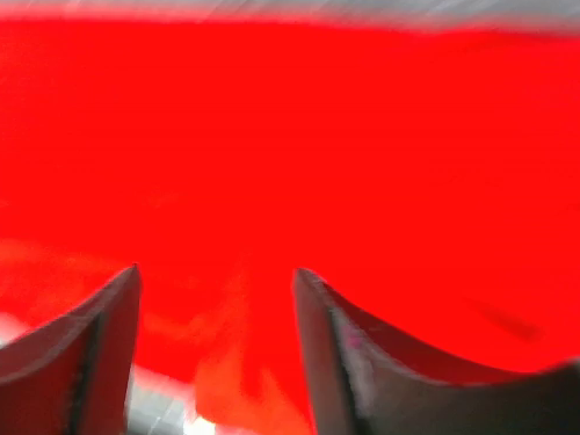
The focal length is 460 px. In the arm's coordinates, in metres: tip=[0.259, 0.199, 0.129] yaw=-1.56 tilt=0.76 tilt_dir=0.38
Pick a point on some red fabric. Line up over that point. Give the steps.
Red fabric: at (41, 153)
Spot straight below the gripper: (282, 222)
Offset right in the picture ≈ -0.162 m
Offset up in the picture ≈ 0.036 m
Picture right, in the arm's axes = (cos(yaw), sin(yaw)) = (cos(-1.56), sin(-1.56)) = (0.011, -1.000)
Picture up, in the arm's axes = (-sin(yaw), cos(yaw)) = (1.000, 0.011)
Move = offset right × picture right + offset up × picture up = -0.162 × (0.011, -1.000) + 0.036 × (1.000, 0.011) = (0.034, 0.162) m
Target = tip + move = (0.259, 0.199) + (0.034, 0.162) = (0.293, 0.361) m
Length of the move = √(0.034² + 0.162²) = 0.166 m
Lined up to begin with (within 0.02 m)? 0.166 ≥ 0.02, so no
